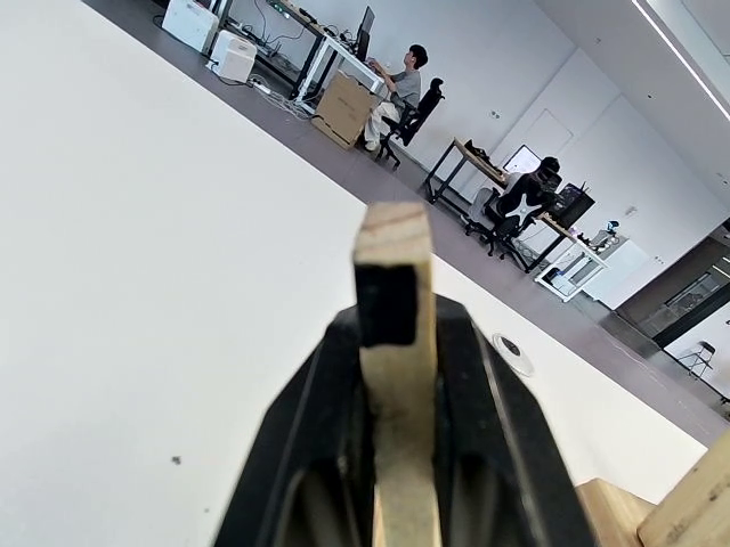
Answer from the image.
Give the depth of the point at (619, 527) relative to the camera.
about 21.9 cm
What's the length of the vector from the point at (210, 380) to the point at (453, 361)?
about 15.6 cm
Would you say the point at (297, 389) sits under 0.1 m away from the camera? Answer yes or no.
yes
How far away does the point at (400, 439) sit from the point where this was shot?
about 6.8 cm
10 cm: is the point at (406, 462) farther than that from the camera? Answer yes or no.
no
